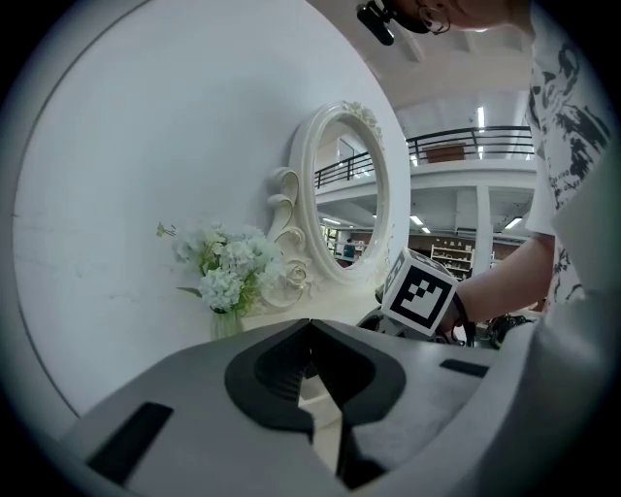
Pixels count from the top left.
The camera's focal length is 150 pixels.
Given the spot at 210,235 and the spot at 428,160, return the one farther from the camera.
spot at 428,160

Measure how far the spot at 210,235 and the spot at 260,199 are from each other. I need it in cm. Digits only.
18

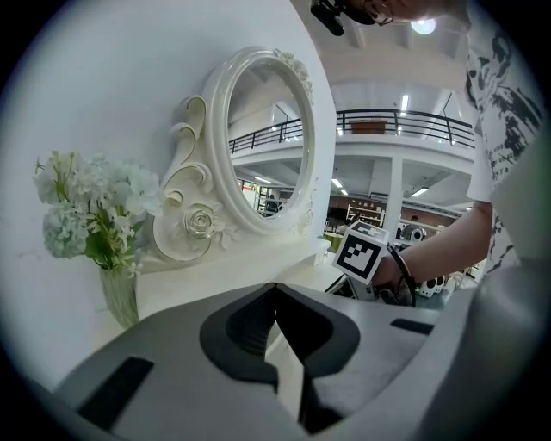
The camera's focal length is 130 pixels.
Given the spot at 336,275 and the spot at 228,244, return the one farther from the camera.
spot at 336,275

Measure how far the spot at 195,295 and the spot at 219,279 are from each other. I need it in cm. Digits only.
6

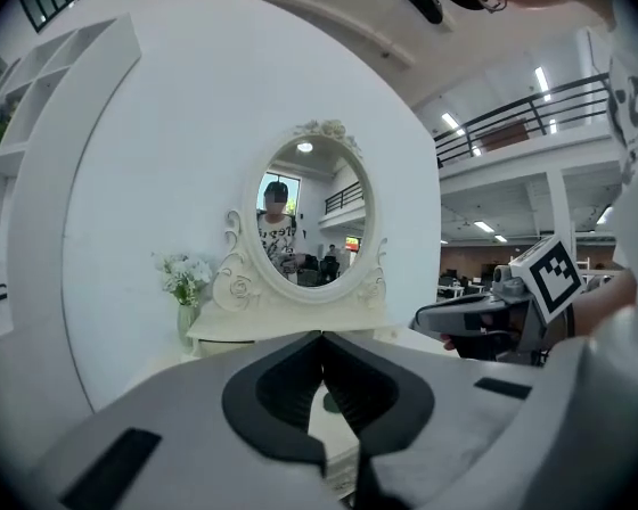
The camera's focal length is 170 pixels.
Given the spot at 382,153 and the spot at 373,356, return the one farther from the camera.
spot at 382,153

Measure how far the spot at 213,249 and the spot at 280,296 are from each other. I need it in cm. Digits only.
25

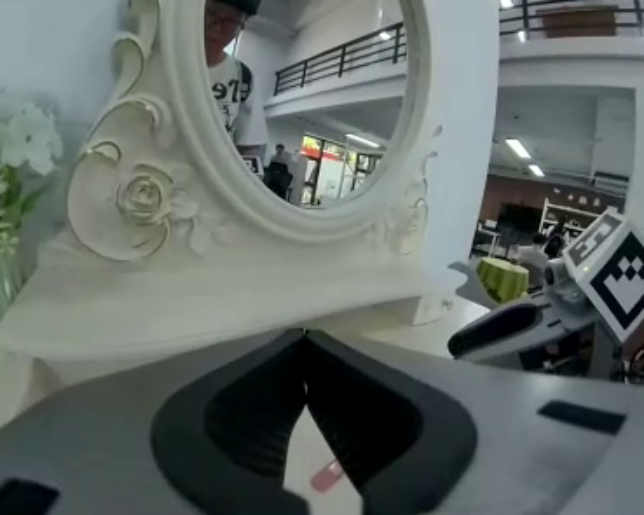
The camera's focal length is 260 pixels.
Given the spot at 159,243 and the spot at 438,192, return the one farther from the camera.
spot at 438,192

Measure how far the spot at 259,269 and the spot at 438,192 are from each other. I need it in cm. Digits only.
51

